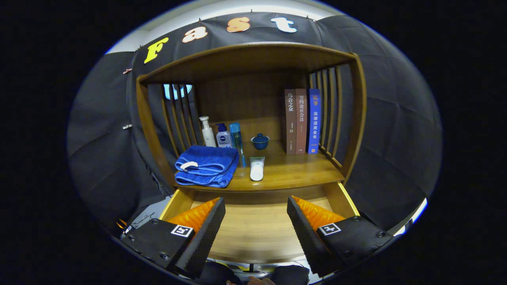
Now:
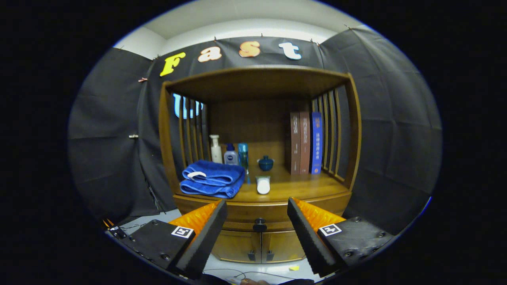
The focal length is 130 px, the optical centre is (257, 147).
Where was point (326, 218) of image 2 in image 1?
on the gripper
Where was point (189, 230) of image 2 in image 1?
on the gripper
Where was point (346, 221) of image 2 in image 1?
on the gripper
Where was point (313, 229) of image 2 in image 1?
on the gripper
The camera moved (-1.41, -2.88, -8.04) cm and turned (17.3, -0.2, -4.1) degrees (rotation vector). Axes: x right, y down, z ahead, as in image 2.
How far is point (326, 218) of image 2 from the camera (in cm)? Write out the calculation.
Match in image 1: it moves with the camera, so can't triangulate
Depth by eye ≈ 7.9 cm
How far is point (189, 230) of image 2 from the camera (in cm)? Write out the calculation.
Match in image 1: it moves with the camera, so can't triangulate
Depth by eye ≈ 6.0 cm
